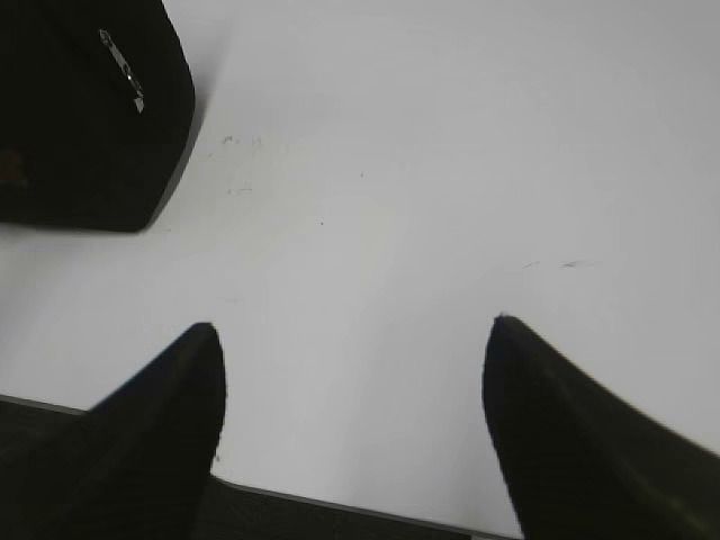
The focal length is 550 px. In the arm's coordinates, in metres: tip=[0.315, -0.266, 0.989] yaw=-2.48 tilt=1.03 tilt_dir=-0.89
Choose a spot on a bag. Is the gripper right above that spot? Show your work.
Bag: at (98, 92)
Where the gripper would land: (365, 524)
Offset right in the image ≈ -0.155 m
Offset up in the image ≈ 0.223 m
Image right, in the arm's axes = (cos(yaw), sin(yaw)) = (cos(-2.48), sin(-2.48)) = (-0.789, -0.614)
Image up, in the arm's axes = (-sin(yaw), cos(yaw)) = (0.614, -0.789)
Move = offset right · image right + offset up · image up = -0.155 · (-0.789, -0.614) + 0.223 · (0.614, -0.789) = (0.259, -0.081) m
Goal = tip + move = (0.315, -0.266) + (0.259, -0.081) = (0.574, -0.347) m
Length of the move = √(0.259² + (-0.081)²) = 0.271 m
Lined up (within 0.02 m)? 0.271 ≥ 0.02, so no
